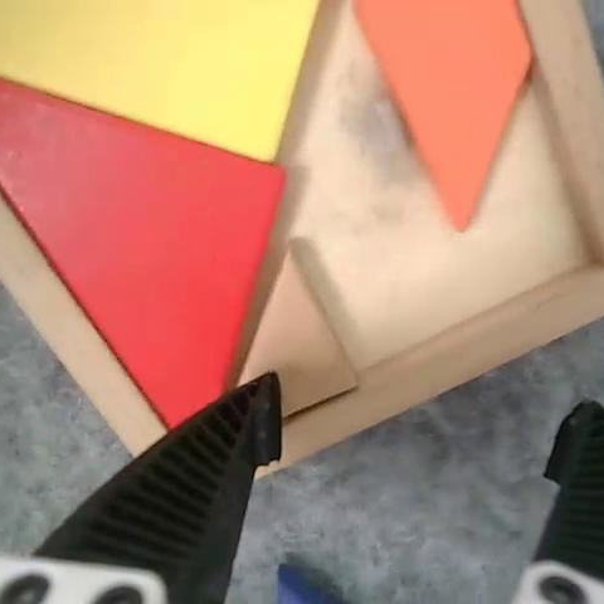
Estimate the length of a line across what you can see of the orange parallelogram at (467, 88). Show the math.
Physical size ≈ 2.5 cm
Edge pixels: (403, 118), (530, 60)
Size in the image = √((530 - 403)² + (118 - 60)²) = 140 px
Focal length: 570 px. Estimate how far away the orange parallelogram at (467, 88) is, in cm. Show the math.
Distance = focal length · physical size / size in the image = 570 · 2.5 / 140 = 10.2 cm
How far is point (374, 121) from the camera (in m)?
0.114
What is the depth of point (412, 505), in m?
0.148
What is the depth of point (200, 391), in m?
0.124
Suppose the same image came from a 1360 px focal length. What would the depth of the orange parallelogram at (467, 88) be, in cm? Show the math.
Distance = focal length · physical size / size in the image = 1360 · 2.5 / 140 = 24.3 cm
